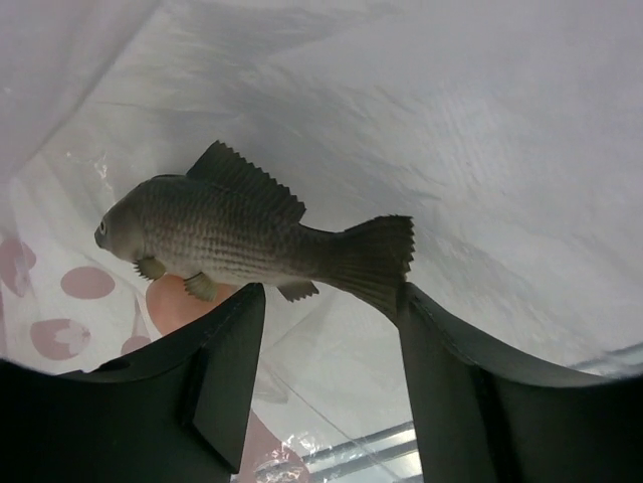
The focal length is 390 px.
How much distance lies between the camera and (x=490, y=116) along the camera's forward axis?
23.9cm

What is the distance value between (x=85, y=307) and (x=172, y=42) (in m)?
0.19

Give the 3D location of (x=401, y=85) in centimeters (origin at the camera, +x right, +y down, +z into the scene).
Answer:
(4.5, -9.5, 23.7)

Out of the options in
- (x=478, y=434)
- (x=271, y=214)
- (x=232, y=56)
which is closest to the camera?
(x=478, y=434)

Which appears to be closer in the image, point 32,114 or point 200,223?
point 200,223

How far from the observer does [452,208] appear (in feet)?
0.83

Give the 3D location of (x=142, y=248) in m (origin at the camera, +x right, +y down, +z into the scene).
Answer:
(-0.095, 0.003, 0.201)

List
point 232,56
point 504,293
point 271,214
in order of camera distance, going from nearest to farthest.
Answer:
point 271,214 → point 232,56 → point 504,293

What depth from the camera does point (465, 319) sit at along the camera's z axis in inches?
10.55

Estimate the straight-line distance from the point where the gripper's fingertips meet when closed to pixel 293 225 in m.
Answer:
0.04

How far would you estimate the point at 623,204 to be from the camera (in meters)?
0.25

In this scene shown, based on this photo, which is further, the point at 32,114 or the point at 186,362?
the point at 32,114

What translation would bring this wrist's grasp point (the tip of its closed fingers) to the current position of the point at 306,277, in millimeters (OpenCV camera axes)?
(-9, -4, 19)

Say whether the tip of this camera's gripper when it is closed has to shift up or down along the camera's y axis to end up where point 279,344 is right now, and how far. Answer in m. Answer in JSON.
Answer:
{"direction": "down", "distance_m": 0.053}

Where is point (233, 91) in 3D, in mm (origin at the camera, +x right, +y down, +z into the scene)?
(-58, -93, 242)

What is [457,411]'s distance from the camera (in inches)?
3.06

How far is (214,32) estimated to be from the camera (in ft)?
0.77

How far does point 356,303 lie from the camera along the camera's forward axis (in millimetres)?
268

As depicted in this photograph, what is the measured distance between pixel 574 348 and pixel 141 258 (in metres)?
0.28

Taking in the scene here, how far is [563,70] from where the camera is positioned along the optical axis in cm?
23.2

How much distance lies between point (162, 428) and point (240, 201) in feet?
0.42

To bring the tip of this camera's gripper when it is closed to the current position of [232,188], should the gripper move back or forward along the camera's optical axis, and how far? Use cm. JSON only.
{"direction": "forward", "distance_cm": 3.7}

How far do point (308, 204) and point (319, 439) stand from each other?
17.6cm

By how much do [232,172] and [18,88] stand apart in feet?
0.57

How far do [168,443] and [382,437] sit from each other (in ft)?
0.84

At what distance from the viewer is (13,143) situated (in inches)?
9.92

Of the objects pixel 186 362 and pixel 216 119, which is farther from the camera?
pixel 216 119
